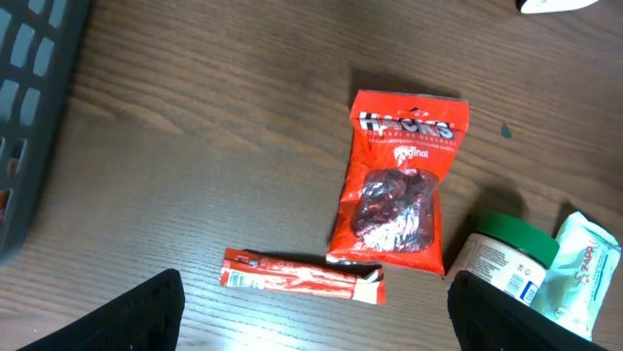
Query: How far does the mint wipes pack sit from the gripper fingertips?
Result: 32.5 cm.
